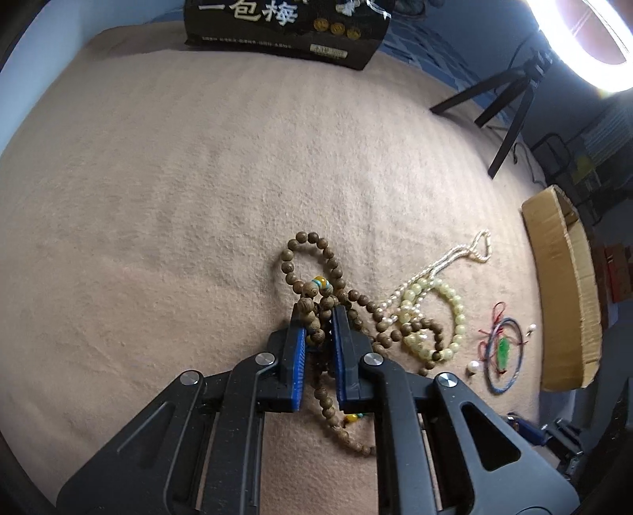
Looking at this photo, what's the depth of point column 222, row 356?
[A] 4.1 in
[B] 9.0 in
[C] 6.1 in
[A]

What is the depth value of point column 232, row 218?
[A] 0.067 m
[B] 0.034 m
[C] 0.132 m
[C]

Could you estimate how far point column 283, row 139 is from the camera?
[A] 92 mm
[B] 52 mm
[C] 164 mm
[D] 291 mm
[C]

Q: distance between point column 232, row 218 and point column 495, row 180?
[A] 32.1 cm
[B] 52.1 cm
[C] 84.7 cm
[A]

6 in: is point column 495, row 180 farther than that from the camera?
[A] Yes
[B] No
[A]

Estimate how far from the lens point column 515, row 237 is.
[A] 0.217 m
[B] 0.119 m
[A]

